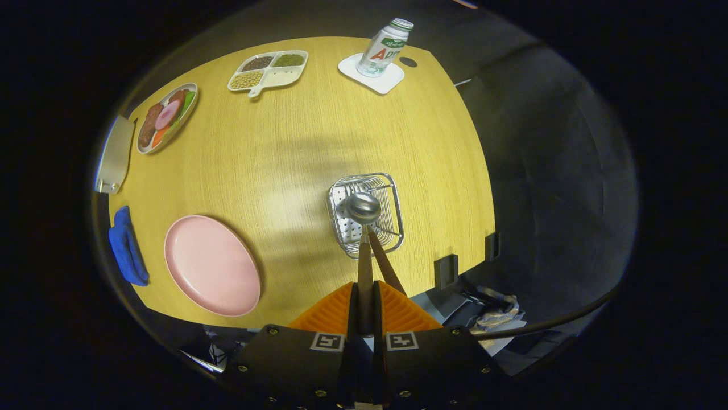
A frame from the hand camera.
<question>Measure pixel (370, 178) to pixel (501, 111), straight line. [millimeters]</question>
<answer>Roughly 611 millimeters</answer>
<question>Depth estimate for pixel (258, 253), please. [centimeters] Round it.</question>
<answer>Roughly 25 centimeters</answer>
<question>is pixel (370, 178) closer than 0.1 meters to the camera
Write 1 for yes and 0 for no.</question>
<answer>0</answer>
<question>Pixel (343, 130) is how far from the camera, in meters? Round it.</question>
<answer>Roughly 0.30 meters</answer>
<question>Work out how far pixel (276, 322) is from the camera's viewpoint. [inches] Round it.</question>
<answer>Roughly 10 inches</answer>
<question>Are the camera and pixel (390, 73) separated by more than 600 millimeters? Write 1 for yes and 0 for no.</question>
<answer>0</answer>
